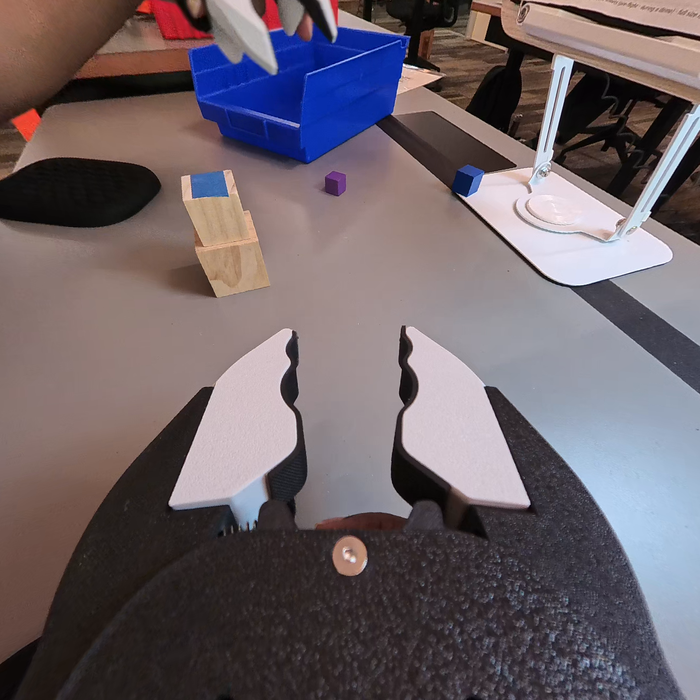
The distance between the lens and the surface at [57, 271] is 29.6 cm.
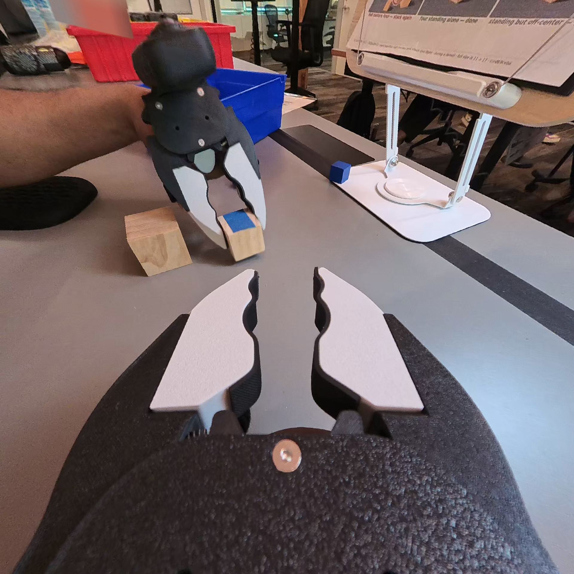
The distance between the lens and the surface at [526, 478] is 16.1 cm.
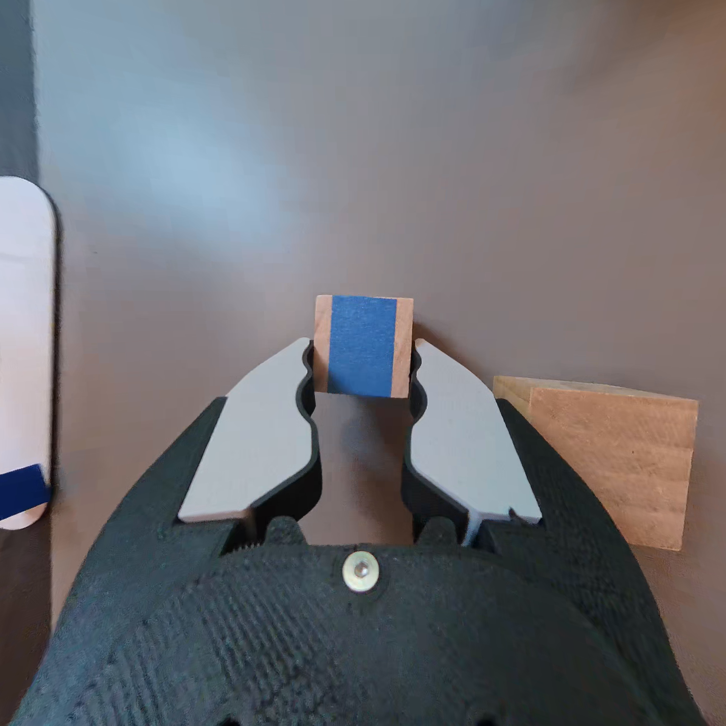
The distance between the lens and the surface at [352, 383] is 12.1 cm.
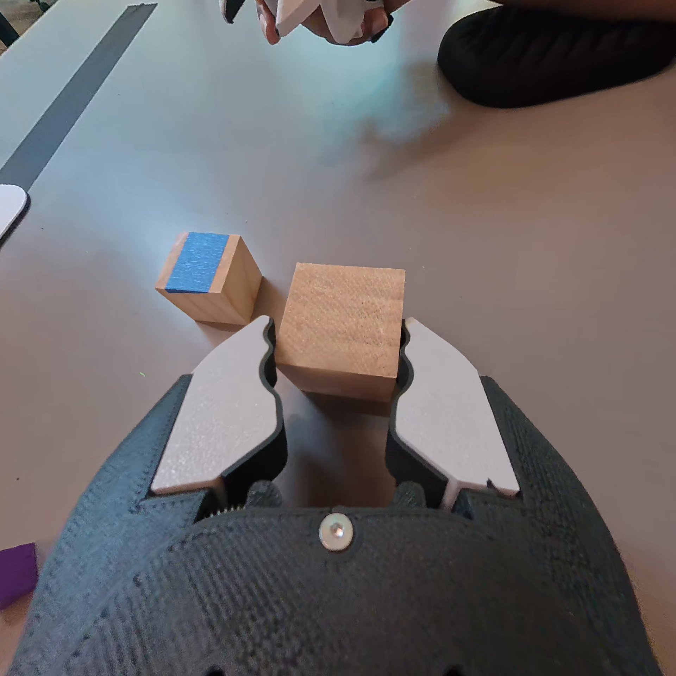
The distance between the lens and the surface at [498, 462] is 6.6 cm.
